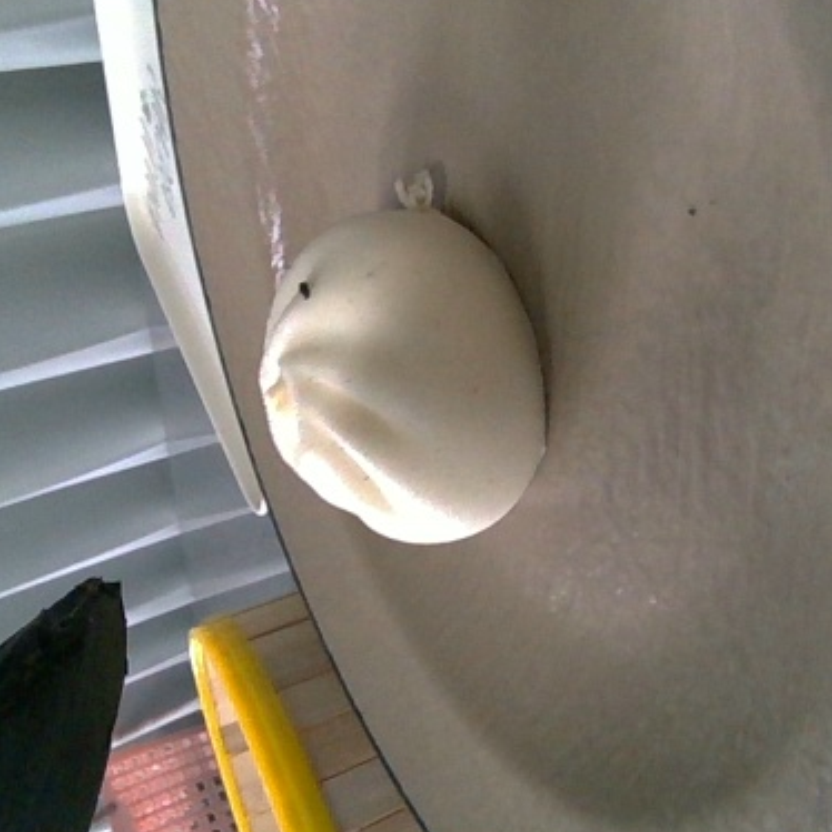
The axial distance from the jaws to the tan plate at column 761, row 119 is 0.4in.
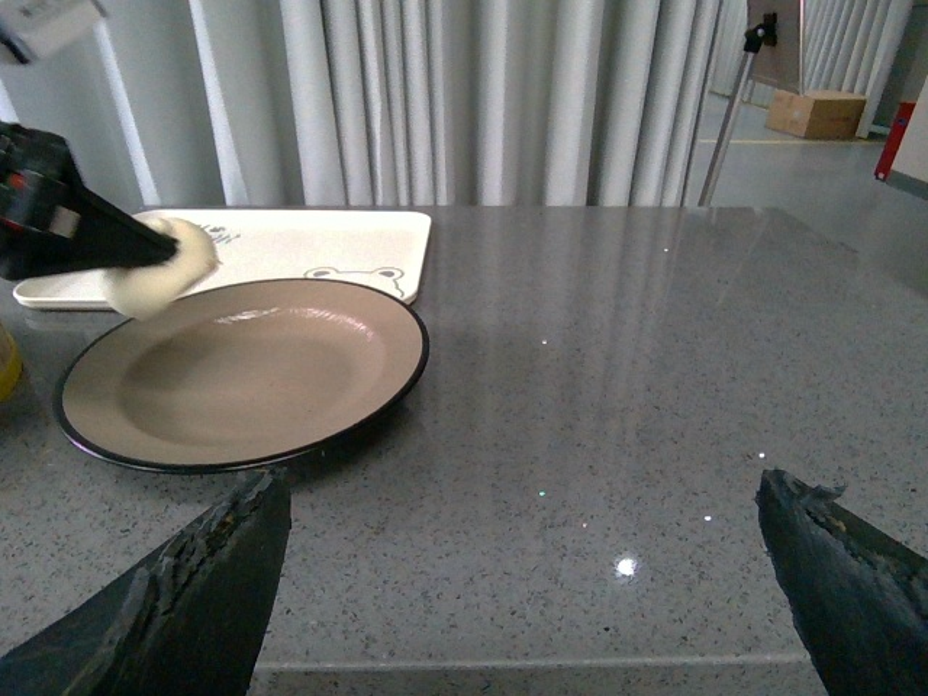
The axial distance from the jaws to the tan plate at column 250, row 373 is 10.4in.
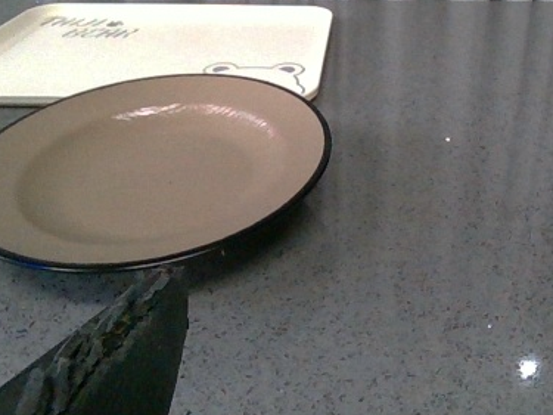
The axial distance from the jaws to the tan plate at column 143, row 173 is 10.2in.
